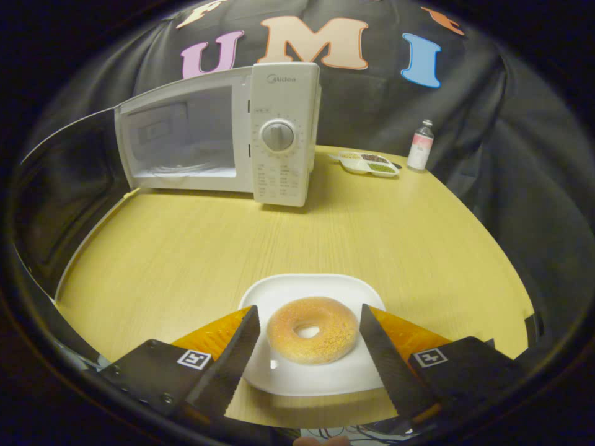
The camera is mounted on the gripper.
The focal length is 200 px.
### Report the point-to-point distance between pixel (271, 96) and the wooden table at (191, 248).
Approx. 10.0 in.

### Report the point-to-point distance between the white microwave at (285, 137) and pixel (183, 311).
Approx. 10.5 in.

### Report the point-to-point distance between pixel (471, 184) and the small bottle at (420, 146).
Approx. 18.8 in.

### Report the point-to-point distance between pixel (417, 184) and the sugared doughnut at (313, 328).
Approx. 19.4 in.

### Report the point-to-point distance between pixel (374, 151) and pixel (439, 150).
Approx. 11.7 in.

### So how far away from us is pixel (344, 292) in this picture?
Approx. 8.0 in.

